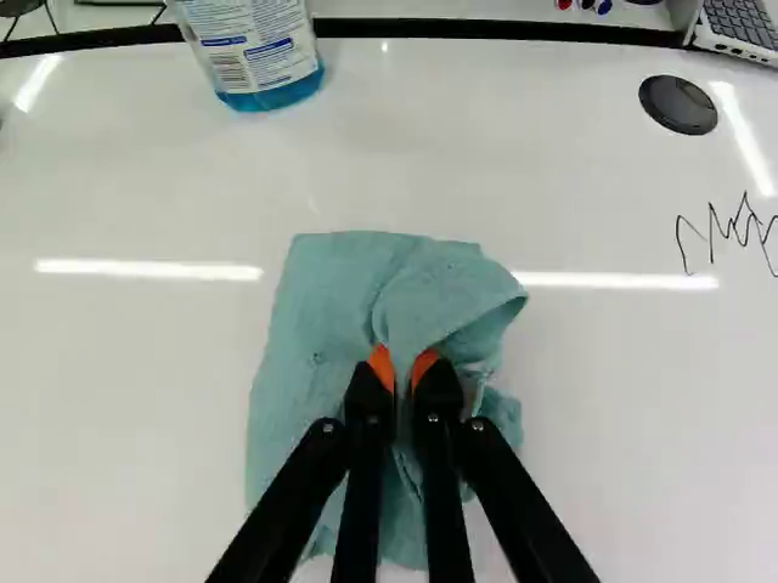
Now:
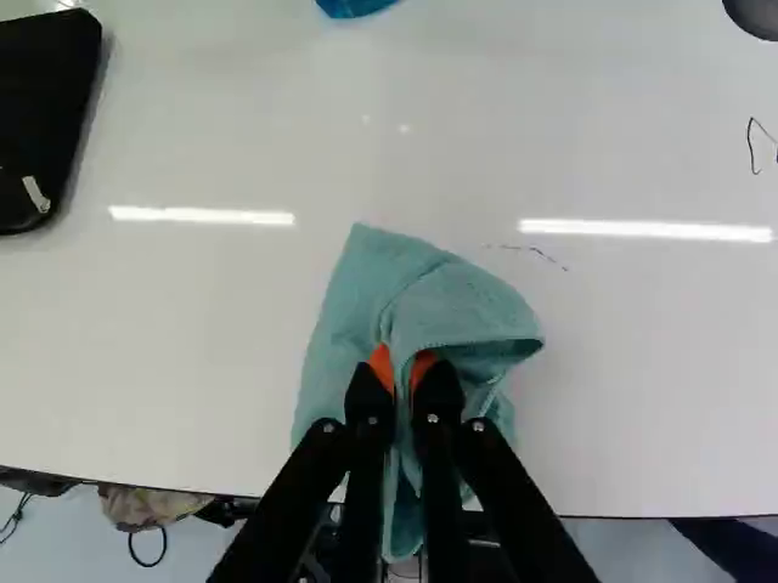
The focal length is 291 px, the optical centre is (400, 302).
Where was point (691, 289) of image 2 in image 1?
[633, 420]
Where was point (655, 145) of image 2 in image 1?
[578, 249]
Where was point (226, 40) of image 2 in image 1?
[117, 130]
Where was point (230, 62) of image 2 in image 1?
[117, 153]
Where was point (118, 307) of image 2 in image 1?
out of view
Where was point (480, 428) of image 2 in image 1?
on the gripper
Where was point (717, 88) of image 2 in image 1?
[639, 185]
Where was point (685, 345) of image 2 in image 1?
[633, 496]
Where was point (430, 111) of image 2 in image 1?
[335, 211]
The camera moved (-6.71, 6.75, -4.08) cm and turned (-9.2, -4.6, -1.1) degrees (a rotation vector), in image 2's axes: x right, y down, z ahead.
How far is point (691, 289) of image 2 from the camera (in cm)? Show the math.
Match in image 1: (633, 420)
Lens distortion: small
Corrected for the turn = (633, 420) rotated by (9.2, 4.6, 1.1) degrees = (658, 379)
Disparity in y = 379 - 289 = 90 px
Pixels from centre = 379 - 302 = 77 px
Depth = (focal length · move down - pixels from centre · move ahead) / disparity = (291 · 6.75 - 77 · (-4.08)) / 90 = (1964.25 - (-314.16)) / 90 = 2278.41 / 90 = 25.3 cm
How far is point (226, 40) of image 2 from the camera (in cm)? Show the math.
Match in image 1: (117, 130)
Lens distortion: too large to triangulate
Depth by eye ≈ 31.7 cm
